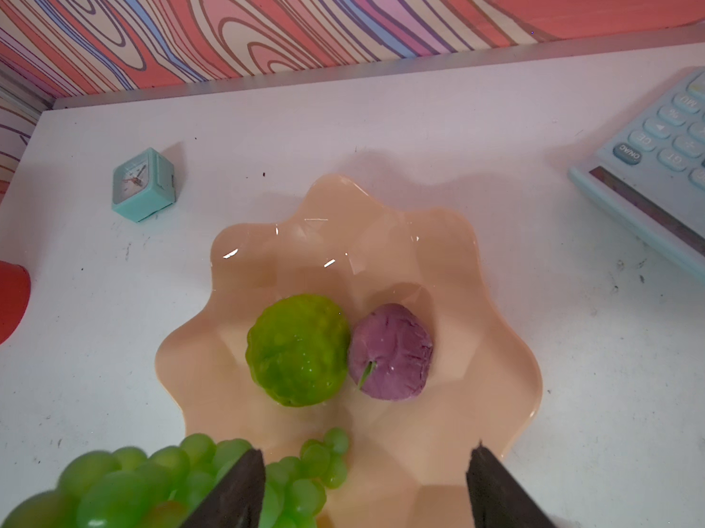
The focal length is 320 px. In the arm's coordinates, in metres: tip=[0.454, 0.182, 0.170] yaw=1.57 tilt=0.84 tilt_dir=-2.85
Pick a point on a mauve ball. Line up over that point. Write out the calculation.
Mauve ball: at (391, 341)
Going straight down, the gripper lands at: (421, 428)
Gap right in the picture ≈ -0.012 m
Gap up in the picture ≈ 0.049 m
Picture right, in the arm's axes = (cos(yaw), sin(yaw)) = (cos(1.57), sin(1.57)) = (0.001, 1.000)
Picture up, in the arm's axes = (-sin(yaw), cos(yaw)) = (-1.000, 0.001)
Move = gap right * picture right + gap up * picture up = -0.012 * (0.001, 1.000) + 0.049 * (-1.000, 0.001) = (-0.049, -0.012) m
New position = tip + move = (0.454, 0.182) + (-0.049, -0.012) = (0.405, 0.170) m
Distance to move = sqrt((-0.049)^2 + (-0.012)^2) = 0.050 m
Already lined up (within 0.02 m)? 0.050 >= 0.02, so no
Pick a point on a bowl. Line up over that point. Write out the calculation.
Bowl: at (366, 254)
Going straight down, the gripper lands at: (421, 428)
Gap right in the picture ≈ -0.035 m
Gap up in the picture ≈ 0.118 m
Picture right, in the arm's axes = (cos(yaw), sin(yaw)) = (cos(1.57), sin(1.57)) = (0.001, 1.000)
Picture up, in the arm's axes = (-sin(yaw), cos(yaw)) = (-1.000, 0.001)
Move = gap right * picture right + gap up * picture up = -0.035 * (0.001, 1.000) + 0.118 * (-1.000, 0.001) = (-0.118, -0.035) m
New position = tip + move = (0.454, 0.182) + (-0.118, -0.035) = (0.336, 0.147) m
Distance to move = sqrt((-0.118)^2 + (-0.035)^2) = 0.123 m
Already lined up (within 0.02 m)? 0.123 >= 0.02, so no
